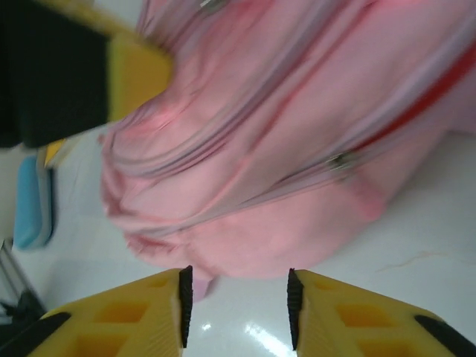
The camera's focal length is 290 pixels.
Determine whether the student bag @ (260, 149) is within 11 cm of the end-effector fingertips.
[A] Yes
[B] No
A
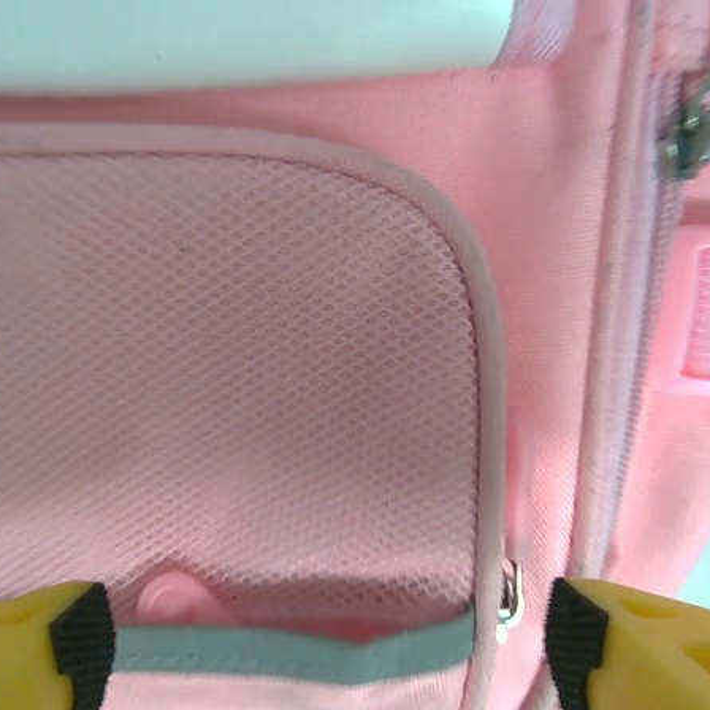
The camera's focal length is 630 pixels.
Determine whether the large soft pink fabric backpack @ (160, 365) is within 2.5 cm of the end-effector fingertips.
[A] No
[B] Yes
A
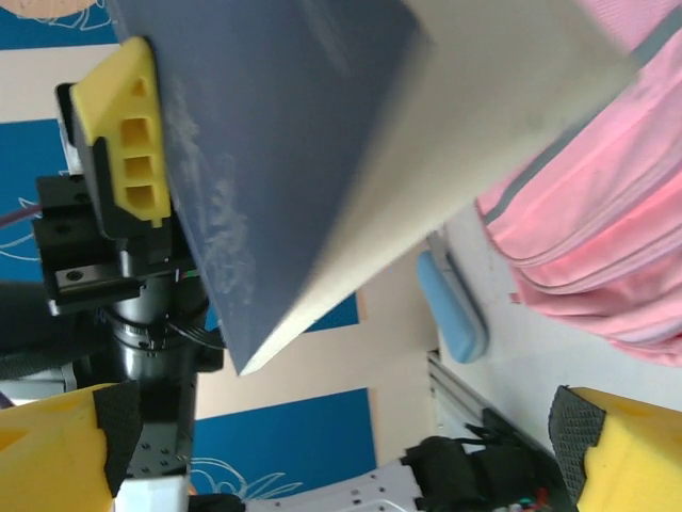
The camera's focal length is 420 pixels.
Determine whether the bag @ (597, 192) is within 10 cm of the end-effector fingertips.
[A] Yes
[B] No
B
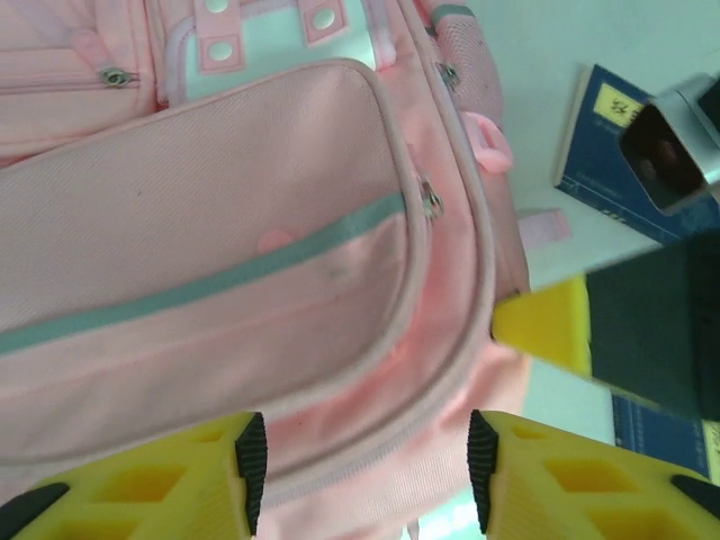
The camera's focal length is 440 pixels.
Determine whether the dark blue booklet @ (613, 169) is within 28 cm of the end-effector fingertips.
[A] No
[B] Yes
A
